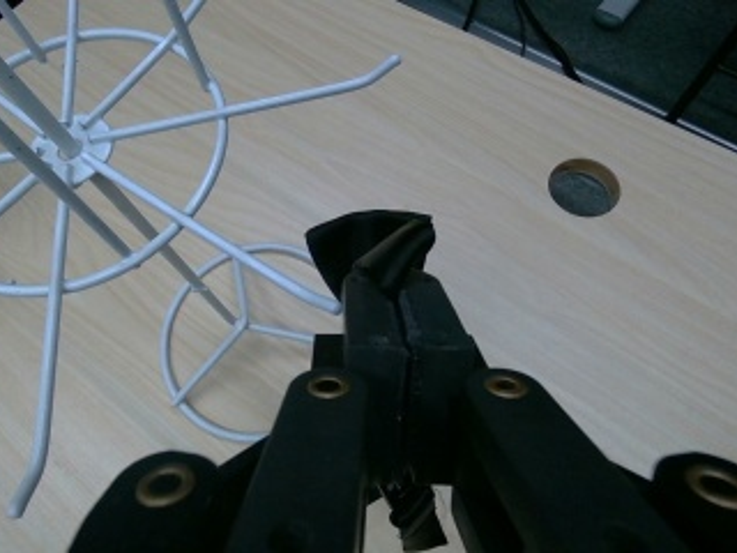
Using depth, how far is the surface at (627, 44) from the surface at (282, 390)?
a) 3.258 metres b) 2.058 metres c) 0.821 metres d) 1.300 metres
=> d) 1.300 metres
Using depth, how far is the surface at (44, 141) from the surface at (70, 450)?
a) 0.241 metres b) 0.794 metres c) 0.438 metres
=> a) 0.241 metres
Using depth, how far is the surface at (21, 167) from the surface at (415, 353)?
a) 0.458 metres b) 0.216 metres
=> a) 0.458 metres
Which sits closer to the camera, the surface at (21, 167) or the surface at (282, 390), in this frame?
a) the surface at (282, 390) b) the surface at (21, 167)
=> a) the surface at (282, 390)
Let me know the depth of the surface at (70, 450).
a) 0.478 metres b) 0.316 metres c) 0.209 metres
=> b) 0.316 metres
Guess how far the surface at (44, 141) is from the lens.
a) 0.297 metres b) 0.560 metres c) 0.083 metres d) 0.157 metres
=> d) 0.157 metres
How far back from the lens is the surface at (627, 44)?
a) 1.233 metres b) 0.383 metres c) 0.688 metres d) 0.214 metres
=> a) 1.233 metres
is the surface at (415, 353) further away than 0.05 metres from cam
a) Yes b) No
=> a) Yes
